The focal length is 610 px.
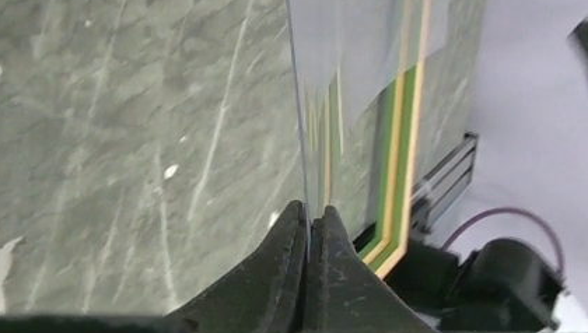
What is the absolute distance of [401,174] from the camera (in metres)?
0.48

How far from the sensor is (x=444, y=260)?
1.740ft

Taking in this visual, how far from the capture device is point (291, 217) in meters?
0.13

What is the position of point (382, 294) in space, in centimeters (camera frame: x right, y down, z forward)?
(1.3, 1.9, 8.8)

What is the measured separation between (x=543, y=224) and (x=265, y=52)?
1.906 ft

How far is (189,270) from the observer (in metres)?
0.31

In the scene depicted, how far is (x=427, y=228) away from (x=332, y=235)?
1.842 feet

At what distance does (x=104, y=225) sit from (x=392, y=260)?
32.1cm

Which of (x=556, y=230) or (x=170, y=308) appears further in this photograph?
(x=556, y=230)

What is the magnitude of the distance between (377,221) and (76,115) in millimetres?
327

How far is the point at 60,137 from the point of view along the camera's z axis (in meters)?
0.22

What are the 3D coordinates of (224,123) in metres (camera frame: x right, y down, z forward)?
(-0.034, -0.021, 0.303)

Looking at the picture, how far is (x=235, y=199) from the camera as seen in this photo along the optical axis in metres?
0.33

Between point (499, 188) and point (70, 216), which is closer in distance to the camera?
point (70, 216)

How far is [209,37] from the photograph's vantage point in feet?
0.90

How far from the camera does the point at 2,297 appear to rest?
0.22 m
